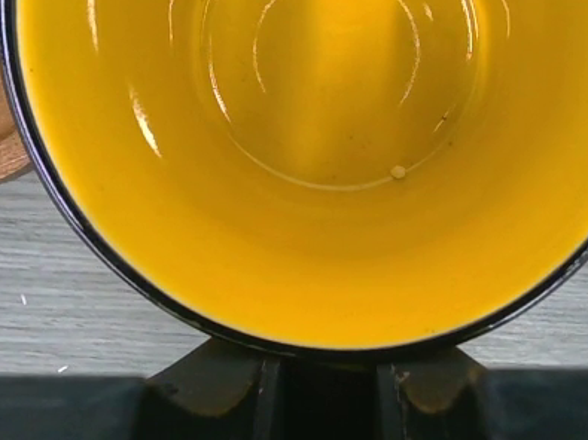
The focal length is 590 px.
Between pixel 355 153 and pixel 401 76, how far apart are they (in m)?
0.02

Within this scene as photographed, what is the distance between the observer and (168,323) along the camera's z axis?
18.3 centimetres

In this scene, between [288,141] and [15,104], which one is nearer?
[15,104]

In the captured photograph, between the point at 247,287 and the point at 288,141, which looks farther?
the point at 288,141

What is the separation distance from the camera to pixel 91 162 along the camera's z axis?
91 mm

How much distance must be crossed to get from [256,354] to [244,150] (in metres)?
0.06

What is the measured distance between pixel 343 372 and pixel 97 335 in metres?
0.12

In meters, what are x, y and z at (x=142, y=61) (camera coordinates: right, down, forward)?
(-0.028, -0.029, 0.110)

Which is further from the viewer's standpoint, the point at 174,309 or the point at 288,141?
the point at 288,141

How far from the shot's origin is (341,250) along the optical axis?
0.11 m

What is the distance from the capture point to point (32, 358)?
18.7 centimetres

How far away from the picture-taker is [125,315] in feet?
0.60

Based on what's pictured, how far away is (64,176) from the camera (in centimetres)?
8.5

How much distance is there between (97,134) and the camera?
0.09 m

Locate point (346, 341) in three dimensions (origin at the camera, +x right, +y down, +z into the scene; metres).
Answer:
(0.008, 0.018, 0.087)

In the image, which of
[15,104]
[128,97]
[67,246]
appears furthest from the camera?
[67,246]

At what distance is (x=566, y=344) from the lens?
178 mm

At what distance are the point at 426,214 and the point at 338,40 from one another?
2.00 inches

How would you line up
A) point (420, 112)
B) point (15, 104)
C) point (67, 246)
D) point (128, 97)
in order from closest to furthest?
point (15, 104) < point (128, 97) < point (420, 112) < point (67, 246)

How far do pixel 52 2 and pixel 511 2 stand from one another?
0.08 metres

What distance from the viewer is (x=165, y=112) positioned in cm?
11.5

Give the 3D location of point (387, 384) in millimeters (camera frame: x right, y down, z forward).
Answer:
(14, 24, 84)

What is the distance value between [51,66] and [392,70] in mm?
79
